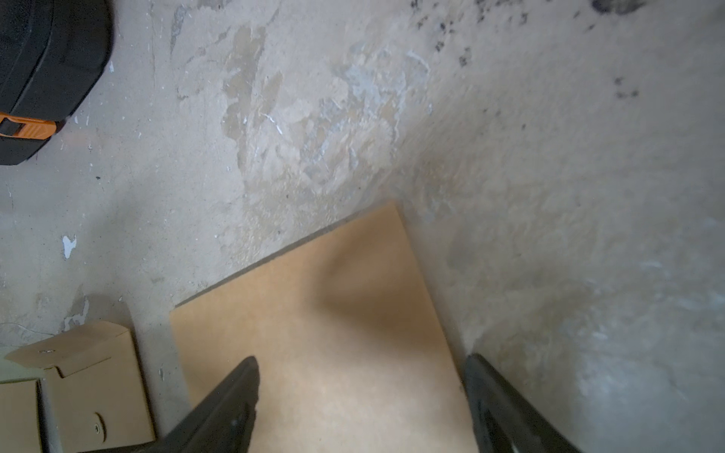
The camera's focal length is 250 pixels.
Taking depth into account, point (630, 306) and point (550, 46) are 8.3 cm apart.
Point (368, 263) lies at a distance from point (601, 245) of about 8.2 cm.
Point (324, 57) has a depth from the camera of 12.3 cm.
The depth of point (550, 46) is 8.6 cm.
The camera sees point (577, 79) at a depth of 8.3 cm.
